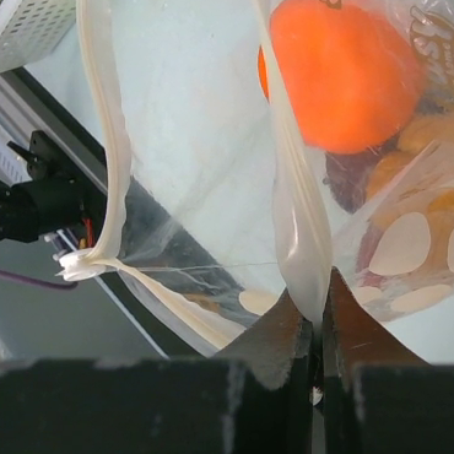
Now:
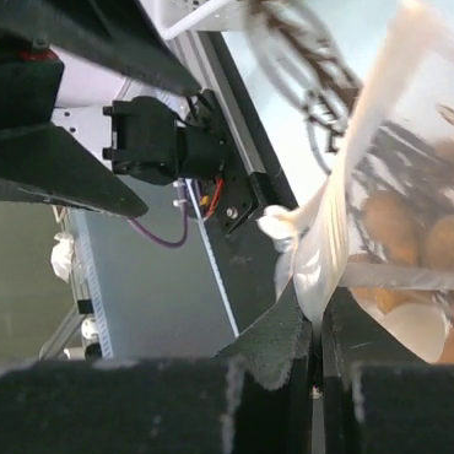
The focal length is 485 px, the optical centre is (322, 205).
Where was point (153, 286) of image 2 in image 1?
[73, 345]
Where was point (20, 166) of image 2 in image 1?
out of view
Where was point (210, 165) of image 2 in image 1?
[70, 209]
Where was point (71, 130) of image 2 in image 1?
out of view
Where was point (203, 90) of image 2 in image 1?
[31, 133]
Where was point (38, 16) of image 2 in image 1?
out of view
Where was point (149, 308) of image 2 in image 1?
hidden
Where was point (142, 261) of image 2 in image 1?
[52, 326]
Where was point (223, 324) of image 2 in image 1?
[154, 355]
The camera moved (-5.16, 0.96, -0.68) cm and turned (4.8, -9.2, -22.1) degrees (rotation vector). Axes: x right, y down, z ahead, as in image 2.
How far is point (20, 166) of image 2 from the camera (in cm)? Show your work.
In image 1: out of view, so can't triangulate
Estimated depth ~ 24.0 cm
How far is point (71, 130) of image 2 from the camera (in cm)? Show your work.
In image 1: out of view, so can't triangulate
Estimated depth ~ 49.0 cm
